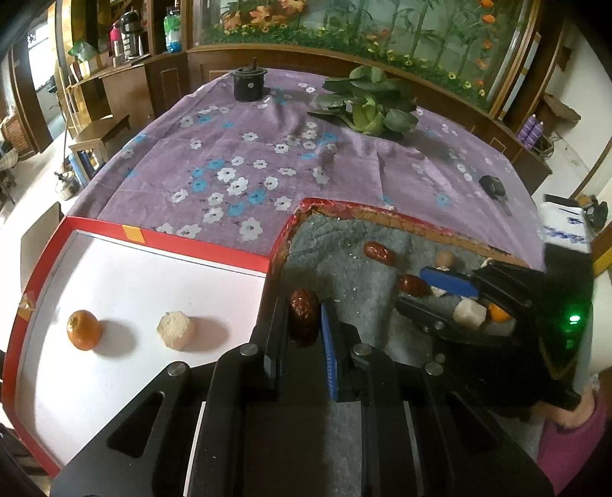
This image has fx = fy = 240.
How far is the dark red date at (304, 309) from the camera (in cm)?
12.2
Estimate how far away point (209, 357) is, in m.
0.146
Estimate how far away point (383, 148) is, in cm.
32.3
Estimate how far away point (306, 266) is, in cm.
20.2
